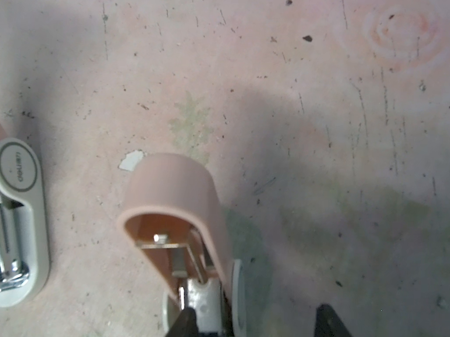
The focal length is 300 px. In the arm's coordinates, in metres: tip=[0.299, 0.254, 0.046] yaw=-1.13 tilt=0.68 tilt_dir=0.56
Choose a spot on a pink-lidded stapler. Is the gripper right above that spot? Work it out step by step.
Pink-lidded stapler: pixel (176, 196)
Where the gripper would land: (257, 295)
Gap right in the image: about -0.012 m
Gap up in the image: about 0.035 m
Image right, in the arm's axes = (cos(yaw), sin(yaw)) = (cos(-1.13), sin(-1.13)) = (0.427, -0.904)
Image up, in the arm's axes = (-sin(yaw), cos(yaw)) = (0.904, 0.427)
Move = gap right * image right + gap up * image up = -0.012 * (0.427, -0.904) + 0.035 * (0.904, 0.427) = (0.027, 0.026) m
New position = tip + move = (0.299, 0.254) + (0.027, 0.026) = (0.326, 0.280) m
Distance to move = sqrt(0.027^2 + 0.026^2) = 0.037 m
Lined up (within 0.02 m)? 0.037 >= 0.02, so no
